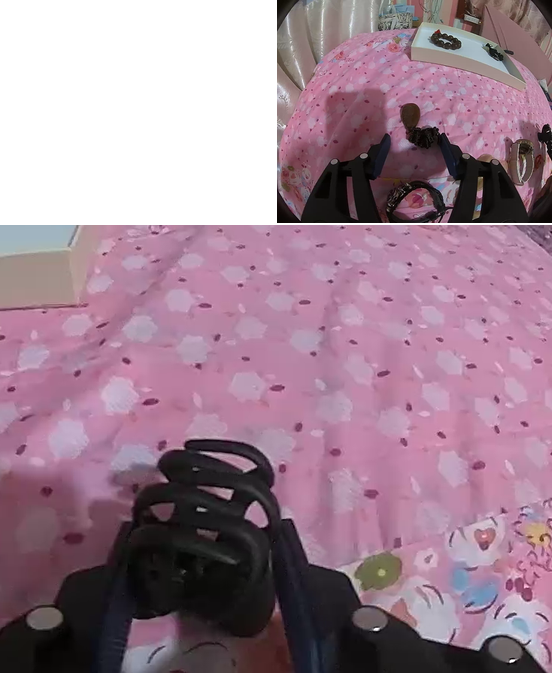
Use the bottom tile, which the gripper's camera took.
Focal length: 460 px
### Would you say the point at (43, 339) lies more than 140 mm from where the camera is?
Yes.

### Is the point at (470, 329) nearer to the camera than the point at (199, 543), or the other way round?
The point at (199, 543).

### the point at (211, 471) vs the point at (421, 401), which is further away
The point at (421, 401).

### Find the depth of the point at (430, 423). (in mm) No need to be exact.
Around 191 mm.

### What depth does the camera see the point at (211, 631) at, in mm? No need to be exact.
Around 126 mm.

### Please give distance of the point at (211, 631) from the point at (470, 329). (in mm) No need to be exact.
Around 210 mm.

